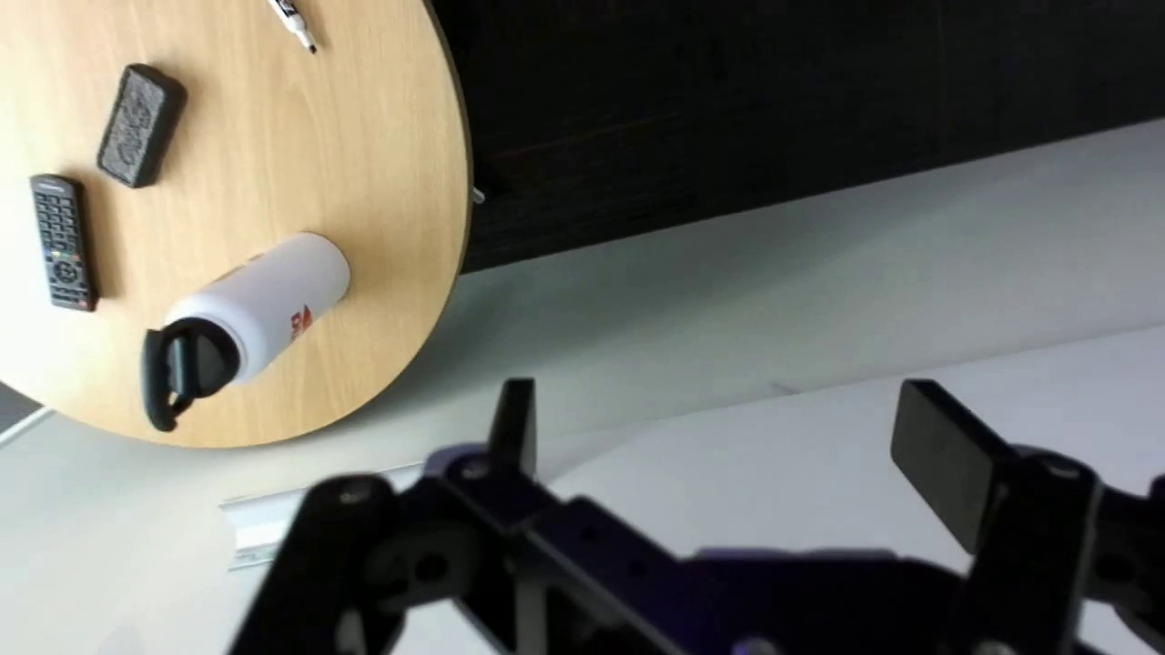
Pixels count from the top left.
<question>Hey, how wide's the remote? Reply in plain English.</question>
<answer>Just about 0.052 m.</answer>
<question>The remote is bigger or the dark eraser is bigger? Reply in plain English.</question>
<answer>Looks like the remote.</answer>
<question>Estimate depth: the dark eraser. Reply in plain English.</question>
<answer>0.688 m from the camera.</answer>
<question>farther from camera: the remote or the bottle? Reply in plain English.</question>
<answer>Farther: the remote</answer>
